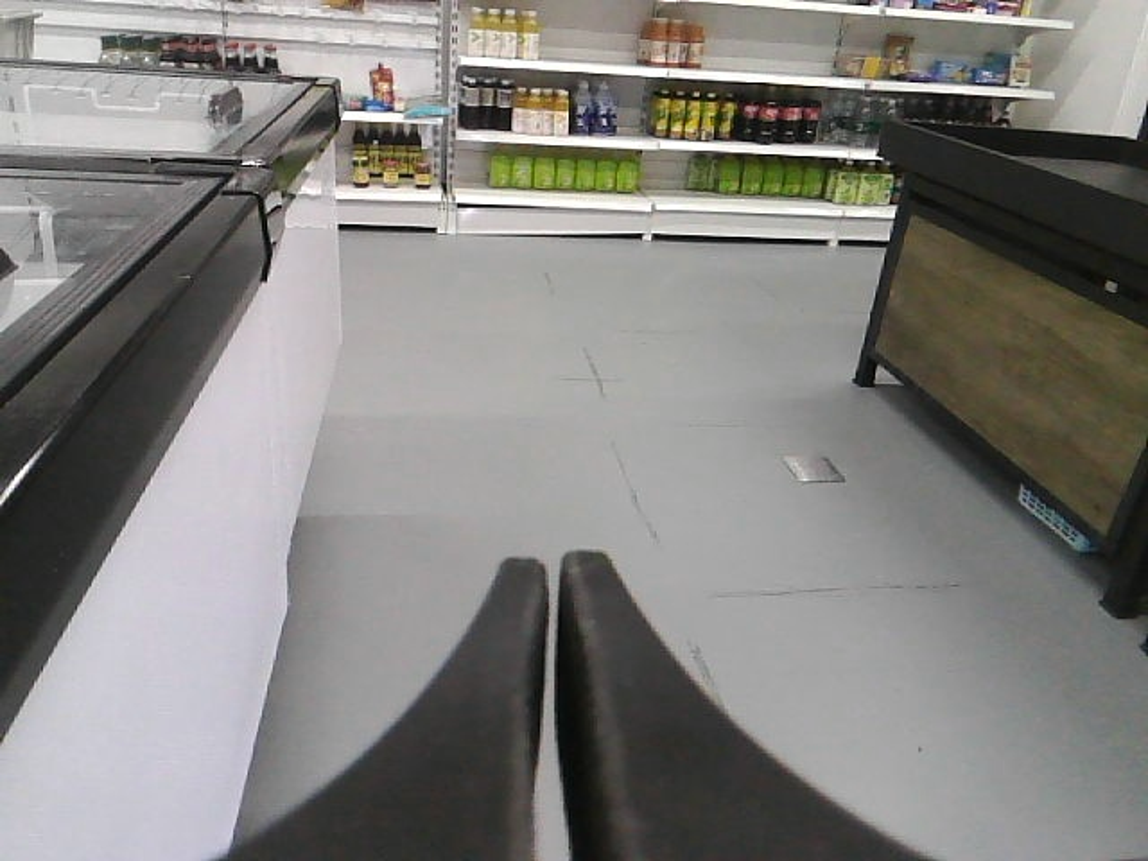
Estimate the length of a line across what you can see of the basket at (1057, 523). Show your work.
Actual size ~ 21.2 cm
Edges: (1020, 492), (1091, 552)
Size in the image = sqrt((1091 - 1020)**2 + (552 - 492)**2) = 93 px
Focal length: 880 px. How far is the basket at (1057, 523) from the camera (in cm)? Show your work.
Depth = focal length * actual size / size in the image = 880 * 21.2 / 93 = 200.6 cm
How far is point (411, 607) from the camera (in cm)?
158.1
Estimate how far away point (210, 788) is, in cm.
70.0
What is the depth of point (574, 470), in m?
2.070
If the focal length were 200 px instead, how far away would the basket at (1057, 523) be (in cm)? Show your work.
Depth = focal length * actual size / size in the image = 200 * 21.2 / 93 = 45.6 cm
